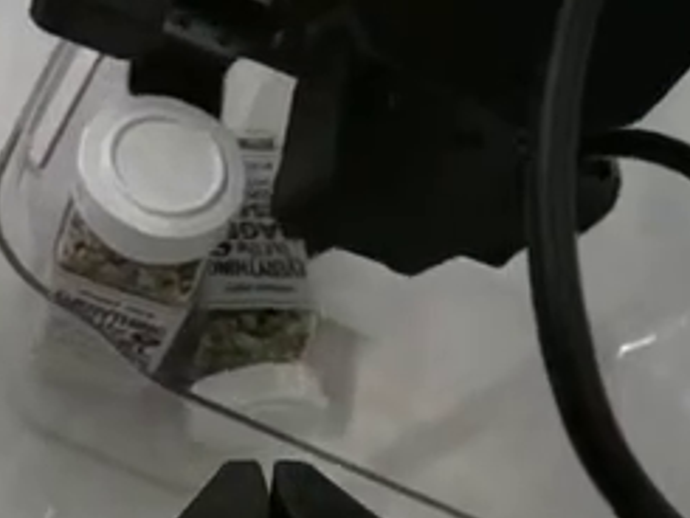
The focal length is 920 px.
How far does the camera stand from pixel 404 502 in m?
0.340

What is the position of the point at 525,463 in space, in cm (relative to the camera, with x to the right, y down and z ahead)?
(6.9, 8.1, 37.0)

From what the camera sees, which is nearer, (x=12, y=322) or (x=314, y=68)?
(x=314, y=68)

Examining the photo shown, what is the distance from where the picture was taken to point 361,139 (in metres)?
0.206

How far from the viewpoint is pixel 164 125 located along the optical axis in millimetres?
241

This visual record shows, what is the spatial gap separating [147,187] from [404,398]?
16.9 centimetres

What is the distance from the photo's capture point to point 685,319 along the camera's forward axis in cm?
44.4

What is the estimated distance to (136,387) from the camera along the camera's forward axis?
0.318 metres

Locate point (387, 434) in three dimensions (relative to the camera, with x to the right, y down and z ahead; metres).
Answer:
(0.015, 0.068, 0.352)

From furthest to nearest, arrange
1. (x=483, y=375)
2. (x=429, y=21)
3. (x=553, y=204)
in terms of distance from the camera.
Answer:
(x=483, y=375) > (x=429, y=21) > (x=553, y=204)

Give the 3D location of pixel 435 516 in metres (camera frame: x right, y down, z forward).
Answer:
(0.032, 0.096, 0.342)

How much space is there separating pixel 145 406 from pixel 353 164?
5.90 inches

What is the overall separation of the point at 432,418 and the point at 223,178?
0.163 metres

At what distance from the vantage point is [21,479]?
0.939ft

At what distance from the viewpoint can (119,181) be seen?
226 mm

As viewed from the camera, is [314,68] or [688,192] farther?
[688,192]

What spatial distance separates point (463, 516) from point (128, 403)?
5.23 inches

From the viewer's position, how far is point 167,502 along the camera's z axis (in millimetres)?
303

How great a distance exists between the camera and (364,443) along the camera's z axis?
346 millimetres

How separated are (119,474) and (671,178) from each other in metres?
0.322

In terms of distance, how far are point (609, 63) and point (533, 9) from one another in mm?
15

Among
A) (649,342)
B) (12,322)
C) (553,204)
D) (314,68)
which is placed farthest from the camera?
(649,342)
